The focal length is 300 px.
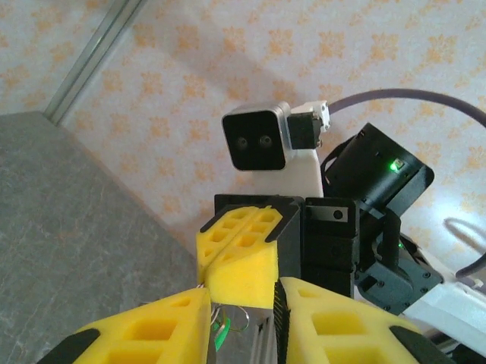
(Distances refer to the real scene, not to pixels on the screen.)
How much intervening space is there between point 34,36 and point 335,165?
537 millimetres

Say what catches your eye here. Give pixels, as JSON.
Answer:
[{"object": "green key", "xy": [220, 335]}, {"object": "keyring", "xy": [248, 321]}]

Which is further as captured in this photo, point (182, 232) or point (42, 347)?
point (182, 232)

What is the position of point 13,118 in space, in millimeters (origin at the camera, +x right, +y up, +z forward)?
(-449, 128, 590)

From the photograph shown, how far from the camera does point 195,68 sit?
61.8 cm

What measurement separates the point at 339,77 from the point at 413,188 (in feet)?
1.286

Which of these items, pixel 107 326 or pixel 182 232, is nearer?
pixel 107 326

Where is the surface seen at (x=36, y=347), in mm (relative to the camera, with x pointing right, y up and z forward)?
(-255, -207, 373)

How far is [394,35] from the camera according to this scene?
0.533 meters

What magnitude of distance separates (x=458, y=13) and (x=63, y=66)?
74.5 cm

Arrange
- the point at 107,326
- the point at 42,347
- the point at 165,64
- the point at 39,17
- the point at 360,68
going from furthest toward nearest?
1. the point at 165,64
2. the point at 360,68
3. the point at 39,17
4. the point at 42,347
5. the point at 107,326

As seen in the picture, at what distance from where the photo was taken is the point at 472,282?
0.968 ft

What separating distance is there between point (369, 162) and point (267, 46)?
0.424 metres

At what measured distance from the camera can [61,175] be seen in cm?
58.4

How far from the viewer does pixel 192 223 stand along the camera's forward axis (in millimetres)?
740

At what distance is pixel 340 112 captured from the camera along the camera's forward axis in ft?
1.949

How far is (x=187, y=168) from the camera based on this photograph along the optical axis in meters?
0.695

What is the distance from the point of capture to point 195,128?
25.98 inches
